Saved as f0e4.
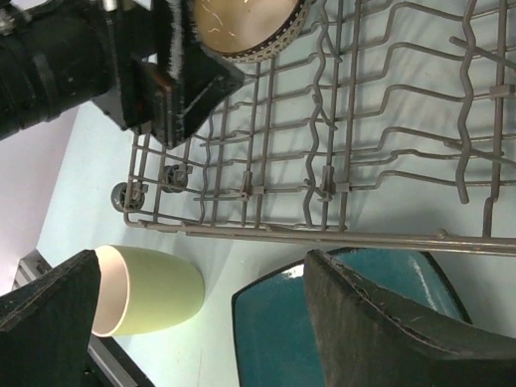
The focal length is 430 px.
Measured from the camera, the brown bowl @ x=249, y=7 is 0.412m away.
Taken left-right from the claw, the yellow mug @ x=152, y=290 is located 0.042m to the left.
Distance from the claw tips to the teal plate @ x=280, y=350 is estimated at 0.225m.
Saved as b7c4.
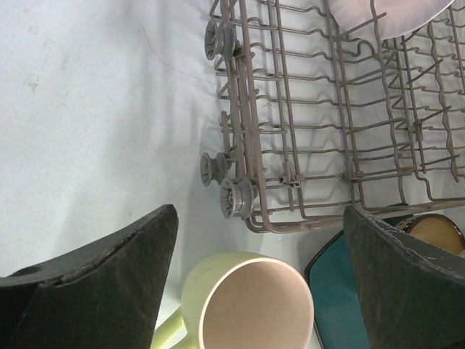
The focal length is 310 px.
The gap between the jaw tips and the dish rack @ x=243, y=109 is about 0.117m.
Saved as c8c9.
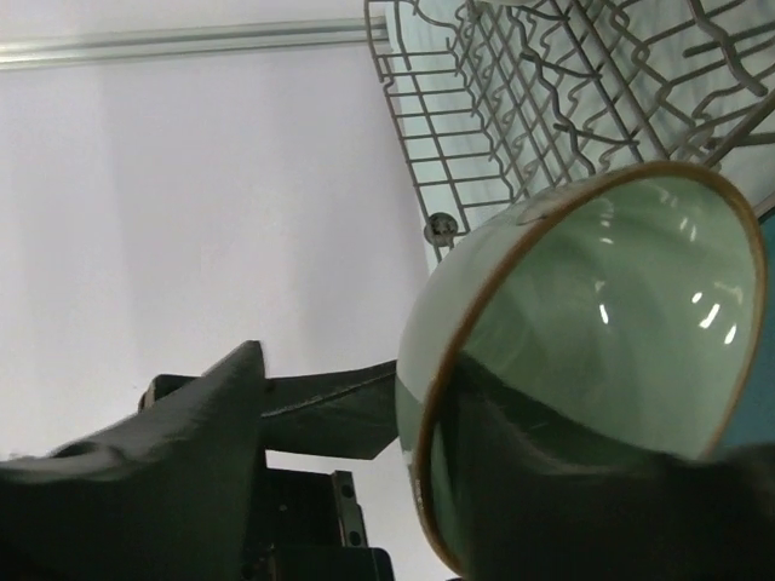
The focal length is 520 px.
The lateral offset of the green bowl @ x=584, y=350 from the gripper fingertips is 0.075m to the right.
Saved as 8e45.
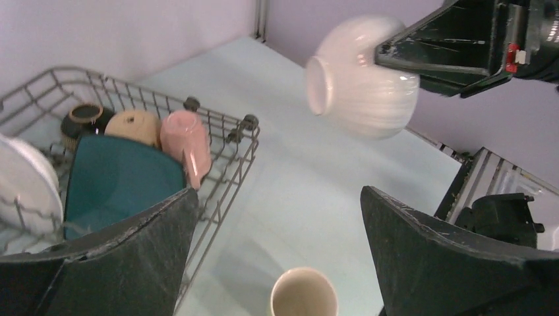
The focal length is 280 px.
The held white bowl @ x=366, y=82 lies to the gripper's right.
